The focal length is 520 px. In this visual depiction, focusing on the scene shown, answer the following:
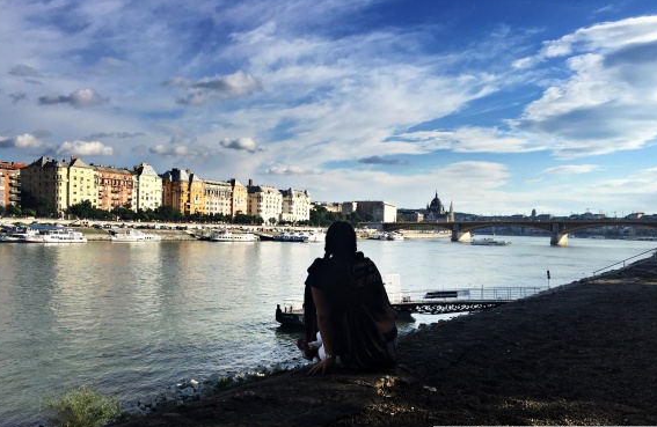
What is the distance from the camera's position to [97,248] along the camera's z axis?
6333 centimetres

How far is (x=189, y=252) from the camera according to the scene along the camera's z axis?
61830mm

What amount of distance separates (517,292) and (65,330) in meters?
23.1

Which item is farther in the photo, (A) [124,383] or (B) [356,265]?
(A) [124,383]

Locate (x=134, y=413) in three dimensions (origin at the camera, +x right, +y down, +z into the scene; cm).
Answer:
(-347, 359, 933)

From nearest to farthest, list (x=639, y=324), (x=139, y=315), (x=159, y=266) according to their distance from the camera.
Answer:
(x=639, y=324), (x=139, y=315), (x=159, y=266)

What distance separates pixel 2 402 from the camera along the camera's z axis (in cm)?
1150

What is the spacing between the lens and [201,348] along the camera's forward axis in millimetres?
16512

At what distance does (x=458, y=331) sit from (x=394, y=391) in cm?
550

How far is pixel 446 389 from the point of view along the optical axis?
6.08 metres

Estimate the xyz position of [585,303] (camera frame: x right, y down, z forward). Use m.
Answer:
(7.88, 2.77, 15.90)

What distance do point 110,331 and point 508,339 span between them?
46.2 feet

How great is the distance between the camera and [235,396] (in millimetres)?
6079

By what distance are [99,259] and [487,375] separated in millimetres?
45991

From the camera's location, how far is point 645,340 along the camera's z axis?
9.62 metres

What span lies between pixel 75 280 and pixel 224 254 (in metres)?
31.1

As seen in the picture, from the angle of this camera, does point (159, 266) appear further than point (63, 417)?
Yes

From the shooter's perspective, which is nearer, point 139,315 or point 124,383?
point 124,383

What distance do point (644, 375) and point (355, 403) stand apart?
4.44 metres

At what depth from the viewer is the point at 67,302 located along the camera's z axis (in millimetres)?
23774

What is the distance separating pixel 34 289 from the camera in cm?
2711

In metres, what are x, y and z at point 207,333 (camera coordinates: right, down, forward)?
(-4.34, 4.34, 18.73)

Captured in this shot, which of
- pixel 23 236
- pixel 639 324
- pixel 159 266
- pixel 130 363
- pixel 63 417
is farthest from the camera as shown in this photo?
pixel 23 236
